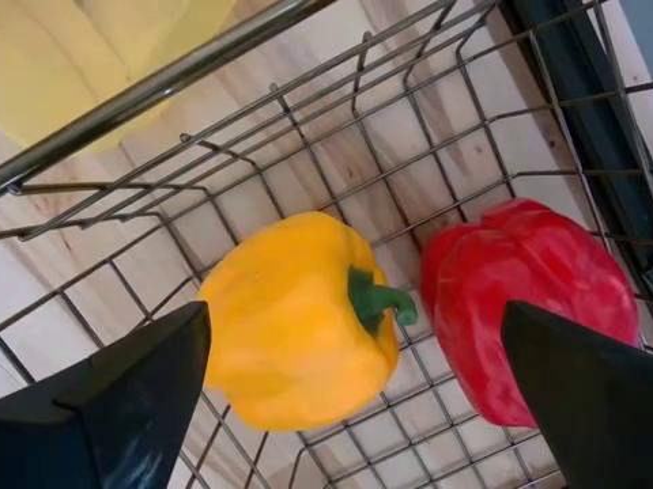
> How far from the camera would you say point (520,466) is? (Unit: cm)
25.2 centimetres
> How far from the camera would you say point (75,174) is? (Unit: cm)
19.8 centimetres
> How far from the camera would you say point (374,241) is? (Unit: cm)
21.4 centimetres
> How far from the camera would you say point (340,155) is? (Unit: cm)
20.4 centimetres
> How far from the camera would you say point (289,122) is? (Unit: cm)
19.9 centimetres
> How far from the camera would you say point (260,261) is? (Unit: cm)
14.9 centimetres
